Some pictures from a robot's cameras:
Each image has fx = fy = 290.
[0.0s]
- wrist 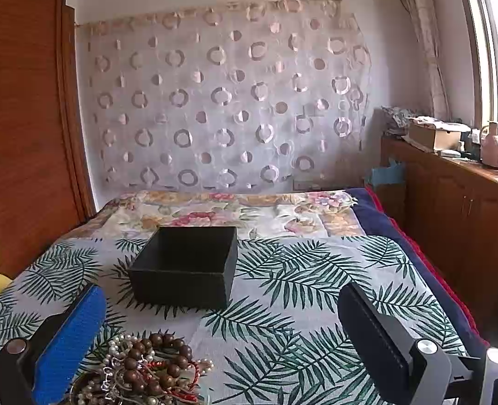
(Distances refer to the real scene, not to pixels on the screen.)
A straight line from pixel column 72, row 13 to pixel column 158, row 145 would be 1.47 m long.
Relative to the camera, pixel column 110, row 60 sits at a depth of 1.96 m.
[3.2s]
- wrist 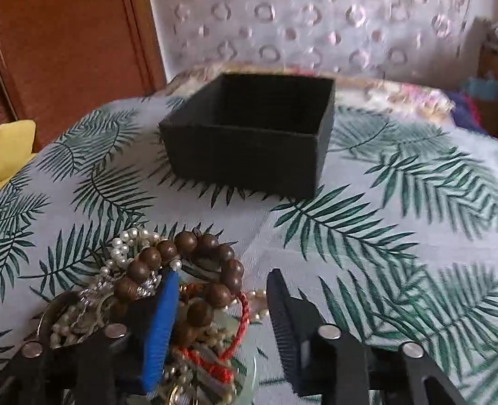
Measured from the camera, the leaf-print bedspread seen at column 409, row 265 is 0.17 m away.
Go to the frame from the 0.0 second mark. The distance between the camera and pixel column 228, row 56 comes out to 1.98 m.
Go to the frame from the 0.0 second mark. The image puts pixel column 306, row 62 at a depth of 1.98 m.
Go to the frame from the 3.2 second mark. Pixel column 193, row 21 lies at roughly 1.87 m from the camera.
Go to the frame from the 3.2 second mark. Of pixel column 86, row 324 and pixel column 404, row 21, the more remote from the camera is pixel column 404, row 21.
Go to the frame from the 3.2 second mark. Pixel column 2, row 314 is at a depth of 0.15 m.
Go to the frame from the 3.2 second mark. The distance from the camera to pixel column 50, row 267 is 0.19 m.
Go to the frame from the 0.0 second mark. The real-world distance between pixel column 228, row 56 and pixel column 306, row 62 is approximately 0.60 m.
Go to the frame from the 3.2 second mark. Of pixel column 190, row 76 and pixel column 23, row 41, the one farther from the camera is pixel column 190, row 76.
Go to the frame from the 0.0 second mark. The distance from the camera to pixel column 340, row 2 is 1.80 m.
